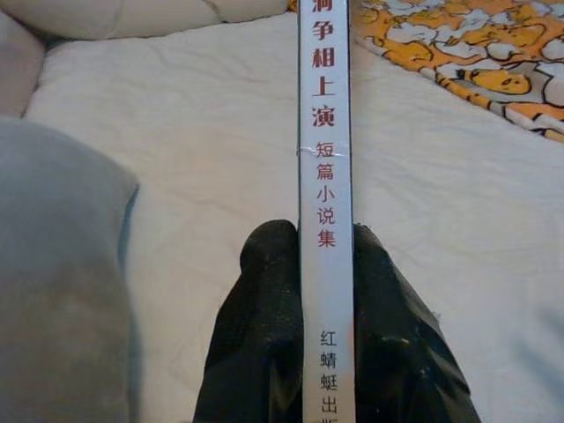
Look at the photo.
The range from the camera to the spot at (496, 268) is 36 centimetres.
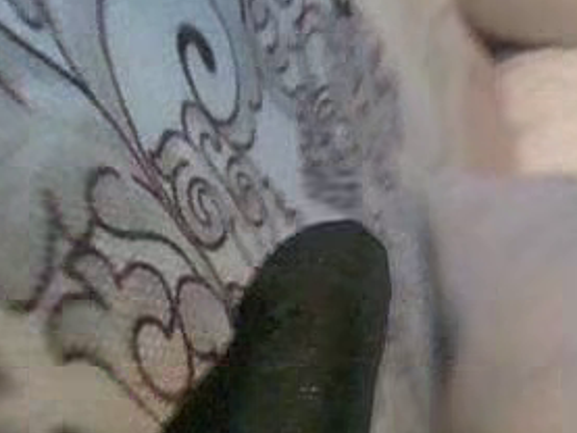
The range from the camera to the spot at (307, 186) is 20 centimetres.
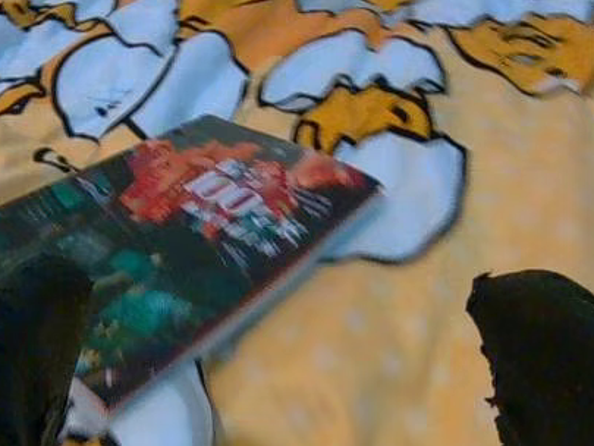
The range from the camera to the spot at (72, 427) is 21 centimetres.
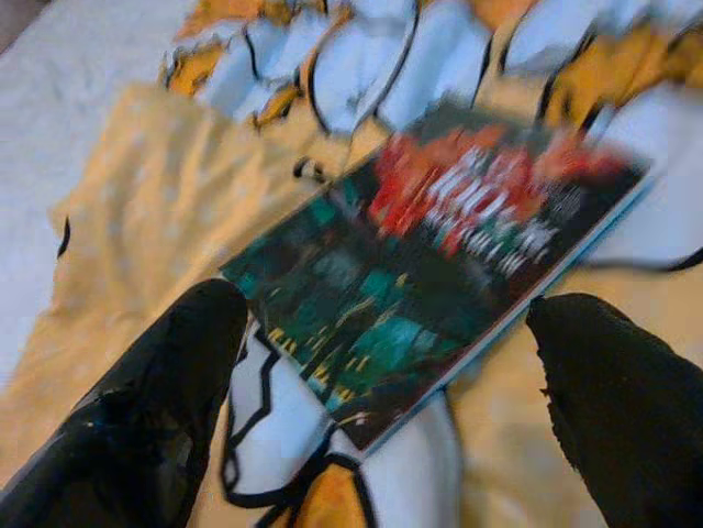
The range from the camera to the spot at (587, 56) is 26 centimetres.
